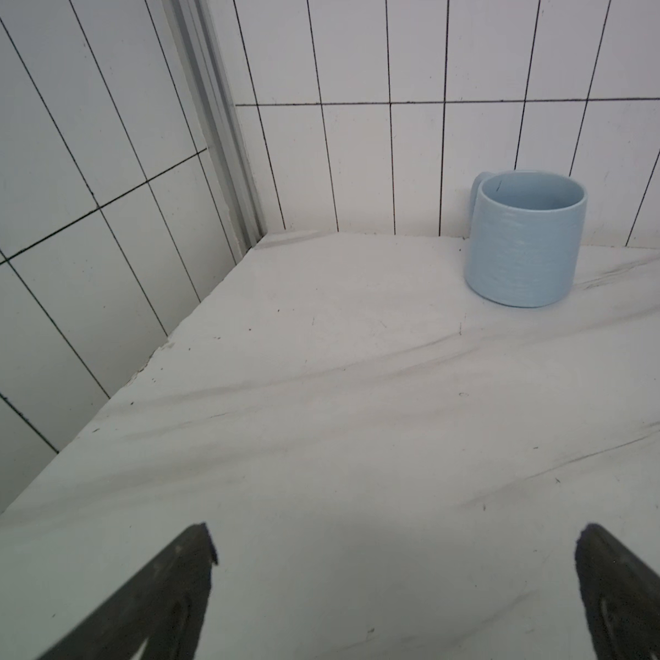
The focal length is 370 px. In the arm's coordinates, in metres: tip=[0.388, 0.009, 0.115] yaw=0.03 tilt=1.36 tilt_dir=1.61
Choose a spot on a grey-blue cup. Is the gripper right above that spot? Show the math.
Grey-blue cup: at (532, 218)
Where the gripper would land: (386, 649)
Offset right in the picture ≈ 0.121 m
Offset up in the picture ≈ 0.235 m
Picture right, in the arm's axes = (cos(yaw), sin(yaw)) = (cos(0.03), sin(0.03)) = (1.000, 0.030)
Picture up, in the arm's axes = (-sin(yaw), cos(yaw)) = (-0.030, 1.000)
Move = offset right × picture right + offset up × picture up = 0.121 × (1.000, 0.030) + 0.235 × (-0.030, 1.000) = (0.114, 0.239) m
Goal = tip + move = (0.388, 0.009) + (0.114, 0.239) = (0.502, 0.248) m
Length of the move = √(0.114² + 0.239²) = 0.265 m
Lined up (within 0.02 m)? 0.265 ≥ 0.02, so no
